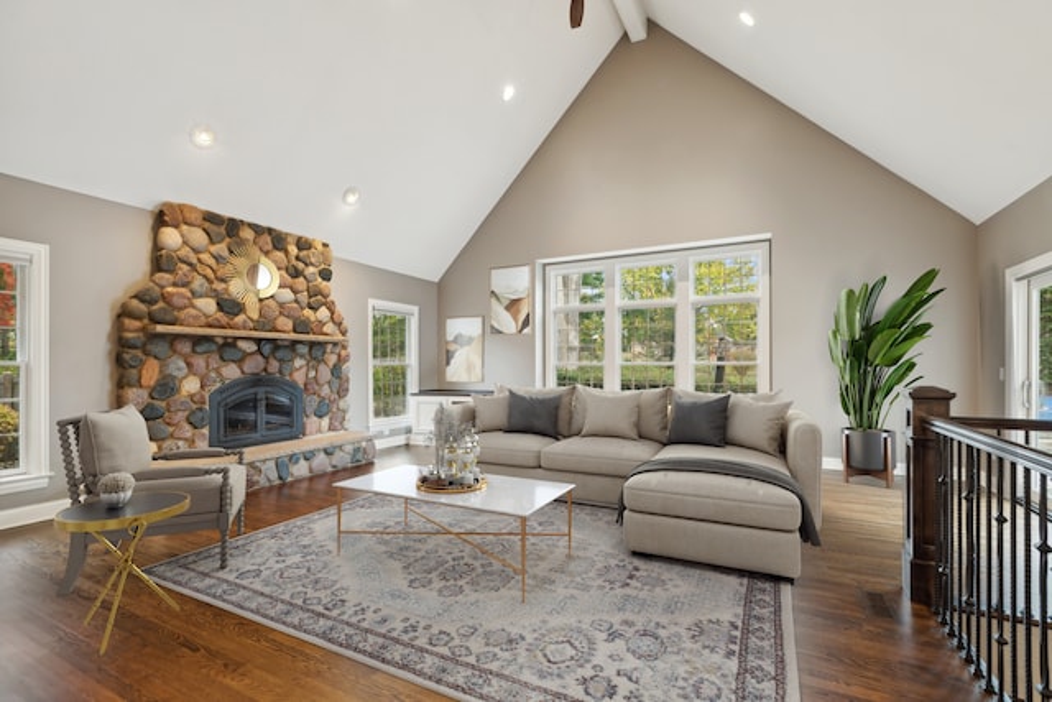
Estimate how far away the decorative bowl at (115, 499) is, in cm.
236.3
